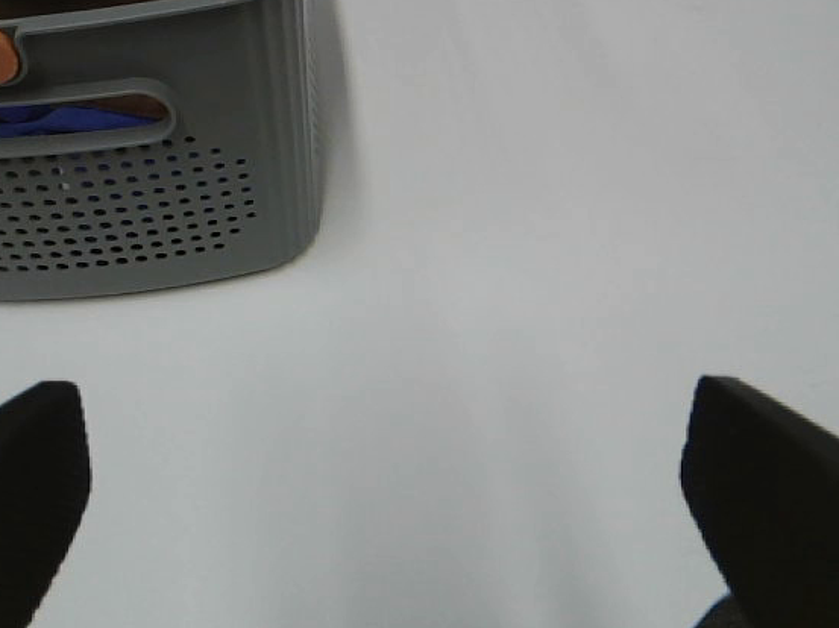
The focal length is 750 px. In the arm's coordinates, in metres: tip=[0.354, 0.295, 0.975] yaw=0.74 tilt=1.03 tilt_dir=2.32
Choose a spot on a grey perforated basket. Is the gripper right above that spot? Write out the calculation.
Grey perforated basket: pixel (119, 208)
Going straight down, the gripper lands: below the image
Offset right in the image ≈ -0.132 m
Offset up in the image ≈ 0.191 m
Image right, in the arm's axes = (cos(yaw), sin(yaw)) = (cos(0.74), sin(0.74)) = (0.738, 0.674)
Image up, in the arm's axes = (-sin(yaw), cos(yaw)) = (-0.674, 0.738)
Move = offset right × image right + offset up × image up = -0.132 × (0.738, 0.674) + 0.191 × (-0.674, 0.738) = (-0.226, 0.052) m
New position = tip + move = (0.354, 0.295) + (-0.226, 0.052) = (0.128, 0.347) m
Length of the move = √((-0.226)² + 0.052²) = 0.232 m
Lined up (within 0.02 m)? 0.232 ≥ 0.02, so no
